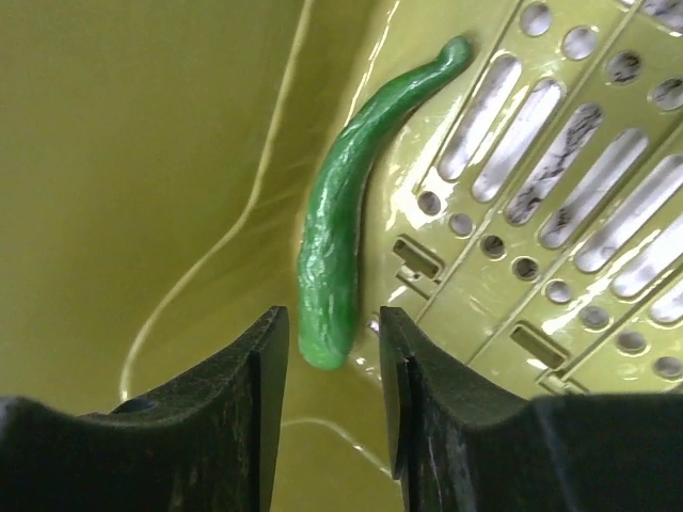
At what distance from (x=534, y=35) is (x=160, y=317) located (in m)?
0.165

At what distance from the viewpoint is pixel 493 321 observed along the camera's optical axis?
20.0 cm

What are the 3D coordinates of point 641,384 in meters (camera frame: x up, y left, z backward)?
(-0.050, -0.117, -0.174)

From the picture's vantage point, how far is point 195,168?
0.149 m

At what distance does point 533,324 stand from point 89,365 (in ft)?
0.553

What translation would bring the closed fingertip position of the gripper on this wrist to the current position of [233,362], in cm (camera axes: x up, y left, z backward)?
(-0.3, 2.1, 5.2)

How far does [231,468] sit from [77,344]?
9.4 centimetres

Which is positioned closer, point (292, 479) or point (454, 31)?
point (454, 31)

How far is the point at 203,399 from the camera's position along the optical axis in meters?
0.077

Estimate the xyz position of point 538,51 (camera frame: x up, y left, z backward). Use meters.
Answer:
(0.068, -0.066, -0.152)

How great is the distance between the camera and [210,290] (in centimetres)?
18.9

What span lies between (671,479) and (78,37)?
12.3 cm

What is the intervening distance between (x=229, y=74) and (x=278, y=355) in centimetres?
8.4

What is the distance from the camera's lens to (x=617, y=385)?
0.588ft

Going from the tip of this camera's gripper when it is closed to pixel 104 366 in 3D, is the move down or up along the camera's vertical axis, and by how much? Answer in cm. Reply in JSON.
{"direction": "down", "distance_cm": 1.9}

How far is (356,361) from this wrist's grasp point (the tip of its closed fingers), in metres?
0.103

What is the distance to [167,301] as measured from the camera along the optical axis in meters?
0.175

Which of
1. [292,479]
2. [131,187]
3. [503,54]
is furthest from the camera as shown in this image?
[292,479]

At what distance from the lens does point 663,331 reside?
16.4cm

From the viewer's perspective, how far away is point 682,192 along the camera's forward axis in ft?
0.478

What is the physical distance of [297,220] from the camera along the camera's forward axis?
0.698ft

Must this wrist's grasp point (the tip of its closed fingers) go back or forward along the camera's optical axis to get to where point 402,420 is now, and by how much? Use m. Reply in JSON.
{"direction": "back", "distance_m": 0.053}

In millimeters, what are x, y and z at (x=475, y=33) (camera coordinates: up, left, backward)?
(78, -47, -159)

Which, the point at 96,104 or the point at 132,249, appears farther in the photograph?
the point at 132,249

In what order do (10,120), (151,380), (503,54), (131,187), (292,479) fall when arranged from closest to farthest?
1. (10,120)
2. (131,187)
3. (503,54)
4. (151,380)
5. (292,479)

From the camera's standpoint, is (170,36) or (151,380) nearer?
(170,36)

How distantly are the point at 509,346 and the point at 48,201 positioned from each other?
177 millimetres
